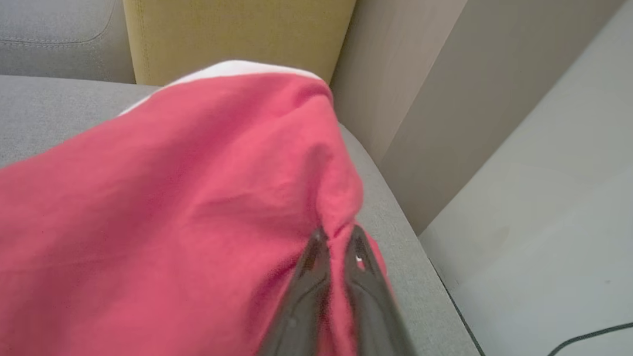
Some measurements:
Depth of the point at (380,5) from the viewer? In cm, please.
~41.5 centimetres.

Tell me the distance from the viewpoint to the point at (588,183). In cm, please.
~39.2 centimetres.

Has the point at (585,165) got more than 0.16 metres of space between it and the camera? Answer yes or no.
Yes.

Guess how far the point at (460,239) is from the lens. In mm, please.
~584 millimetres.

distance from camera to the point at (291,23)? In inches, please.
~16.7 inches.

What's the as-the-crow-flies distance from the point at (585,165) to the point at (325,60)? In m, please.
~0.424 metres.

